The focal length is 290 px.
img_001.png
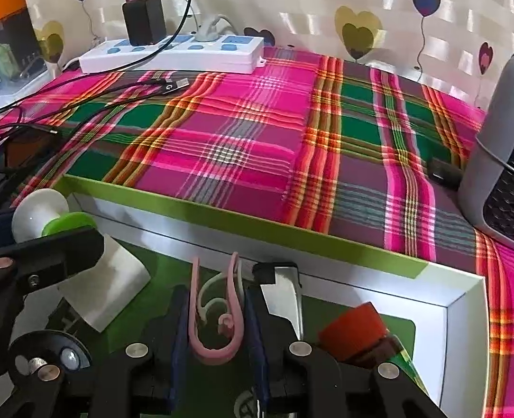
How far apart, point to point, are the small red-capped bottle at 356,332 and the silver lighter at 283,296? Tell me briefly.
Looks like 38 mm.
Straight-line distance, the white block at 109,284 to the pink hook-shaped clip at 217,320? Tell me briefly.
Around 51 mm, point to point.
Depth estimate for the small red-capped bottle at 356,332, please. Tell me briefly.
About 102 mm.
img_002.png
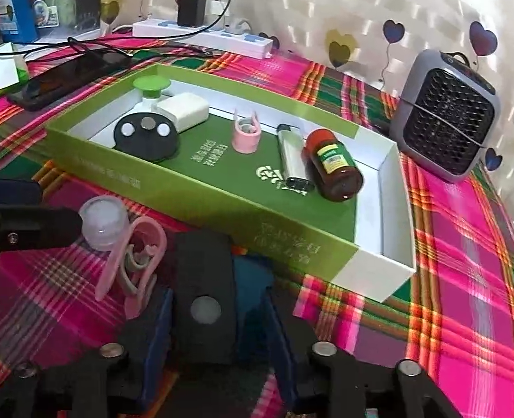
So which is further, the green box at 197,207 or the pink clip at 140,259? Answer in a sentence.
The more distant is the green box.
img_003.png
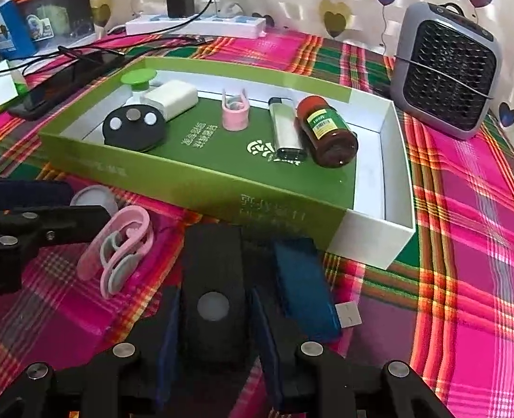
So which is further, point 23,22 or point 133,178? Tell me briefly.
point 23,22
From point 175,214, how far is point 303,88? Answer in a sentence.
The distance is about 157 mm.
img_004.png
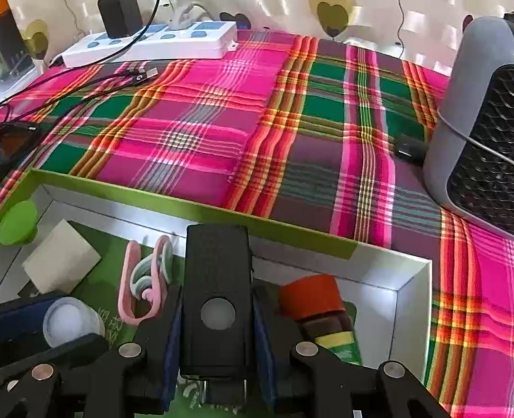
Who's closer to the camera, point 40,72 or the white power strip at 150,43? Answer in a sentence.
Pretty sure it's the white power strip at 150,43.
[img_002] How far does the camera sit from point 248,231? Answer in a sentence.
Point 248,231 sits about 153 mm away.
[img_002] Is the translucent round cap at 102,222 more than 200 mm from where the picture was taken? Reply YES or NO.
NO.
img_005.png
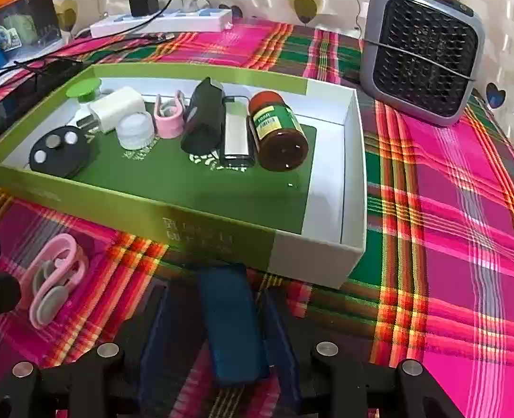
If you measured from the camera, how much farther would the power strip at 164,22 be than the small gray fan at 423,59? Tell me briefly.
Around 175 mm, I think.
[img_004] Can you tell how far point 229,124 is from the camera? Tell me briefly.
218 mm, roughly.
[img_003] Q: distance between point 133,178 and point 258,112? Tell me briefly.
Around 130 mm, point to point.
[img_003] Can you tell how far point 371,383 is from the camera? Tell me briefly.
About 67 mm.
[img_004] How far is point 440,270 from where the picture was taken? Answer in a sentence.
I'd say 147 mm.
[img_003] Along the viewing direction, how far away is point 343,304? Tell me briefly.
125 mm, roughly.
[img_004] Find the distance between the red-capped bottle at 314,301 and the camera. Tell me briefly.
111 mm or so.
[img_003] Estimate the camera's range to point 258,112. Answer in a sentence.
I'd say 243 mm.
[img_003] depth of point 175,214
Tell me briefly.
Around 163 mm.
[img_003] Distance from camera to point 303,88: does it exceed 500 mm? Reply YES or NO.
NO.
